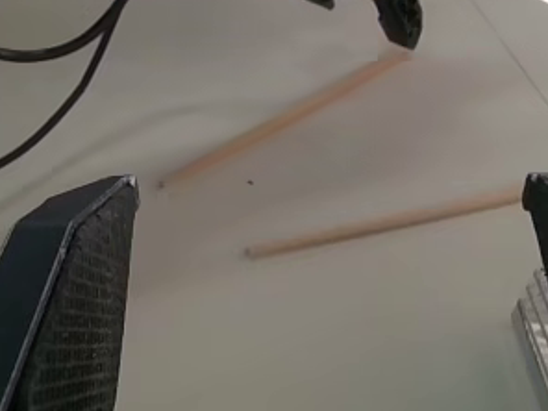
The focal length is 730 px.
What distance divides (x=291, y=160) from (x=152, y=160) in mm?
83

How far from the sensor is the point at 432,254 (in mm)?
403

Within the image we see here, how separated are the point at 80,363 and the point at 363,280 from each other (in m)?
0.318

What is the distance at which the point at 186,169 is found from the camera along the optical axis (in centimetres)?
42.3

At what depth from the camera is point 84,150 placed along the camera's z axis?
0.423m

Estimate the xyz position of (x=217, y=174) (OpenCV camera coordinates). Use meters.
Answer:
(-0.033, -0.018, 0.425)

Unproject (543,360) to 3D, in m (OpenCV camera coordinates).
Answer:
(0.123, 0.070, 0.351)

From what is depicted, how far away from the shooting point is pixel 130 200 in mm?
98

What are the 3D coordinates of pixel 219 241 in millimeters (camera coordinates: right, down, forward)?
(-29, 19, 390)

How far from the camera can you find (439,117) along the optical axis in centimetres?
49.0

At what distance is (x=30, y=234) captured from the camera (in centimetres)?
7.5

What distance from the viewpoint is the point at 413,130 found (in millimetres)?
477

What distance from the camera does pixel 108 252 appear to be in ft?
0.282

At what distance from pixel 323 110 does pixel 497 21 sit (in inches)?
8.39

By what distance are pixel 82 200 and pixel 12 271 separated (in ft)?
0.054

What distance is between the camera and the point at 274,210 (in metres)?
0.412
